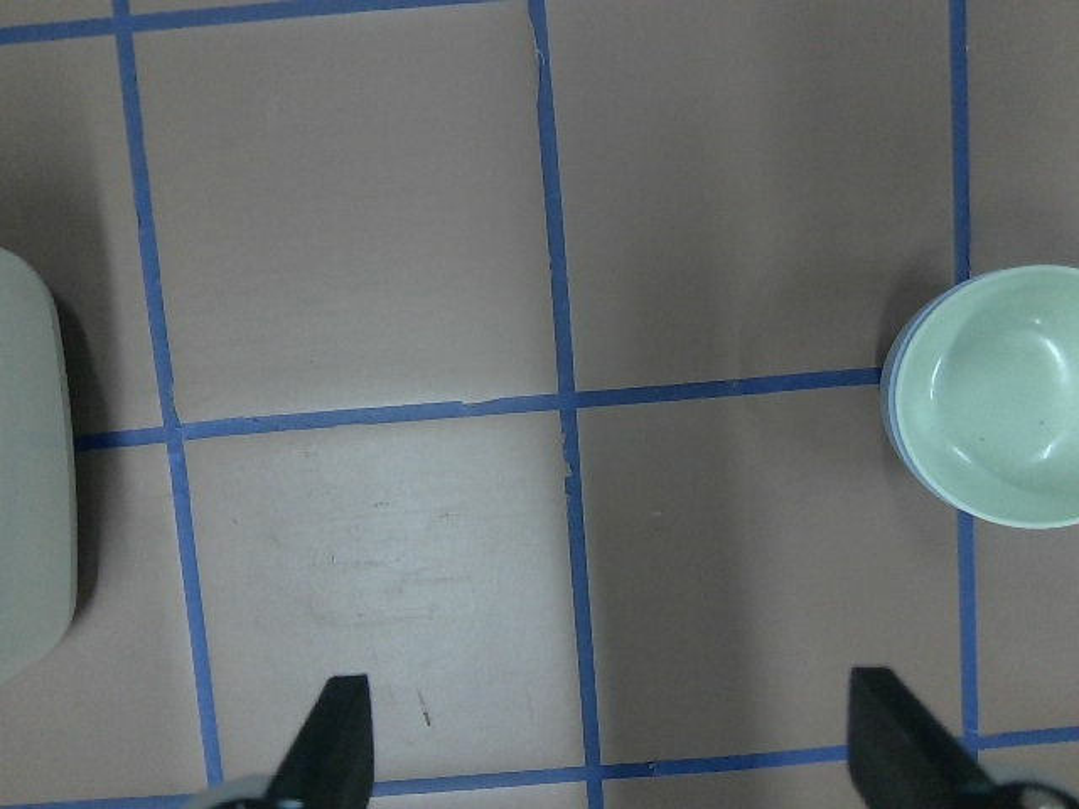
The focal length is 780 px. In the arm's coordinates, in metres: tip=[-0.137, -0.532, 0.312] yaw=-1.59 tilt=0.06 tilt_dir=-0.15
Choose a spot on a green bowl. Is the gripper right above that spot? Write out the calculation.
Green bowl: at (990, 396)
Going straight down, the gripper lands at: (564, 474)
Offset right in the picture ≈ 0.254 m
Offset up in the picture ≈ 0.043 m
Picture right, in the arm's axes = (cos(yaw), sin(yaw)) = (cos(-1.59), sin(-1.59)) = (-0.019, -1.000)
Picture up, in the arm's axes = (-sin(yaw), cos(yaw)) = (1.000, -0.019)
Move = offset right · picture right + offset up · picture up = 0.254 · (-0.019, -1.000) + 0.043 · (1.000, -0.019) = (0.038, -0.255) m
New position = tip + move = (-0.137, -0.532) + (0.038, -0.255) = (-0.099, -0.787) m
Length of the move = √(0.038² + (-0.255)²) = 0.258 m
Lined up (within 0.02 m)? 0.258 ≥ 0.02, so no
